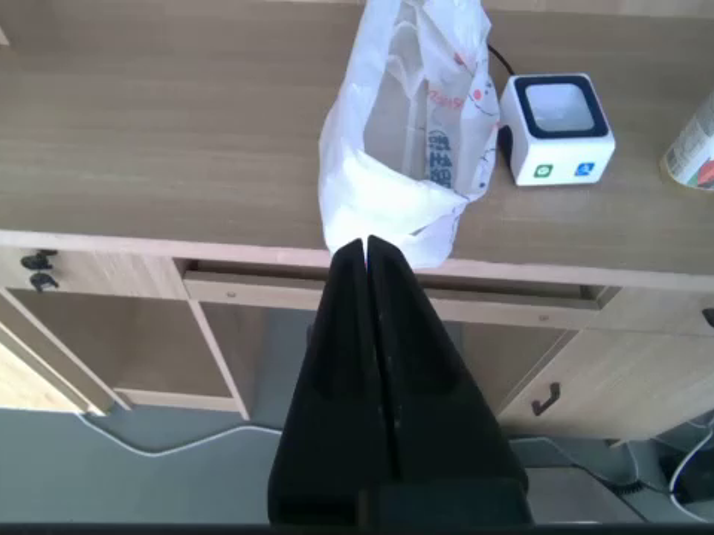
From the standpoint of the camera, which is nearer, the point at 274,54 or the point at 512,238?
the point at 512,238

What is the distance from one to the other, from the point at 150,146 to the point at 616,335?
2.092ft

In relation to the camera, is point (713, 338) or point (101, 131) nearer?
point (101, 131)

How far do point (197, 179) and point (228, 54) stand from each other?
0.821 feet

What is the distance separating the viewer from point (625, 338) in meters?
0.672

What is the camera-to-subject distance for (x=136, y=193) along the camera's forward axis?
52.3 cm

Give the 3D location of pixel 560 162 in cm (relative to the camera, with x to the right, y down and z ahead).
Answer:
(21.3, -11.1, 53.6)

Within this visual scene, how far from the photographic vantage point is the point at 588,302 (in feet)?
2.038

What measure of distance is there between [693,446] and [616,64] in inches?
35.72

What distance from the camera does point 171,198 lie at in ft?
1.714

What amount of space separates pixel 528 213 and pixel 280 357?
834 mm

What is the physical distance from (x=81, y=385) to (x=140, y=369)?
12.7 cm

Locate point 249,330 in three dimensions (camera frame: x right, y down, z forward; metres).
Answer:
(-0.235, 0.137, 1.039)

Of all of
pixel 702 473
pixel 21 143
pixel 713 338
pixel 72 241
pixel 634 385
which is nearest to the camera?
pixel 72 241

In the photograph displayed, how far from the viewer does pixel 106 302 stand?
0.961 m

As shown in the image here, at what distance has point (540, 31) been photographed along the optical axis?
0.762 m

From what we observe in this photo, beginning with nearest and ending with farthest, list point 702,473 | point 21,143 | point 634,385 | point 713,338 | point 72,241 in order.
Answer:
point 72,241
point 21,143
point 713,338
point 634,385
point 702,473

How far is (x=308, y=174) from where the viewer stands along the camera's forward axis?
0.556m

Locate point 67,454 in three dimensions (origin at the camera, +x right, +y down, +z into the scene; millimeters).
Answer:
(-664, 429, 1053)

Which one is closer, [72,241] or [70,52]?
[72,241]

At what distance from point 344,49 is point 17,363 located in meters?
0.751

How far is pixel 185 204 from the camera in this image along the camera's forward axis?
0.518m

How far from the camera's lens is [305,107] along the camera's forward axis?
2.046 ft
